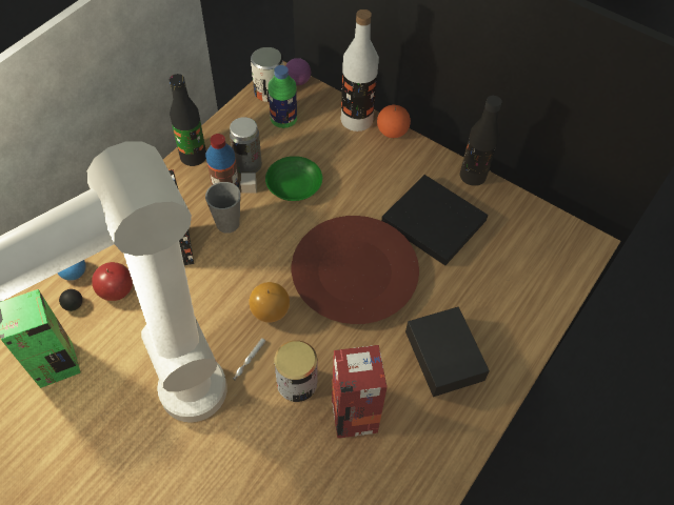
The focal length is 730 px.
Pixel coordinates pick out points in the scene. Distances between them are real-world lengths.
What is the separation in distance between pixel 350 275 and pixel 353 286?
2.8 centimetres

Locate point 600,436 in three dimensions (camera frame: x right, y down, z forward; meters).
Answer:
(0.792, 0.552, 2.175)

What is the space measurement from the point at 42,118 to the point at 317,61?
678mm

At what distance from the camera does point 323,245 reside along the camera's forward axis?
1.501 m

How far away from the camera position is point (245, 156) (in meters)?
1.548

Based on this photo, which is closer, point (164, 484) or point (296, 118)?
point (164, 484)

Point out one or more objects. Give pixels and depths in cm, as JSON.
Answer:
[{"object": "ball", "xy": [299, 71], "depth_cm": 171.2}, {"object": "can", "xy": [264, 69], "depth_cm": 164.1}, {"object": "bottle", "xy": [481, 144], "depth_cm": 149.4}]

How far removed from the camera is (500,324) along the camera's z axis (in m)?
1.418

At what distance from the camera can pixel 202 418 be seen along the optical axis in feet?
4.227

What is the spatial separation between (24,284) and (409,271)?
78.9 cm

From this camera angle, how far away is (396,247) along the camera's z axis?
149.7cm

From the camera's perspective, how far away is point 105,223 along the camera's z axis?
831 millimetres

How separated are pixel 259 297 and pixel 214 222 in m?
0.255

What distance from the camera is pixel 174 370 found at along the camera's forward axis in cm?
112.2

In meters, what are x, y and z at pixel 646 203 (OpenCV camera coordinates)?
(0.652, -0.103, 1.529)

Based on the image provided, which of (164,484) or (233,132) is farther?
(233,132)

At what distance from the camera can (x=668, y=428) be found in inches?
86.30

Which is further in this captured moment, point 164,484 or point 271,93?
point 271,93
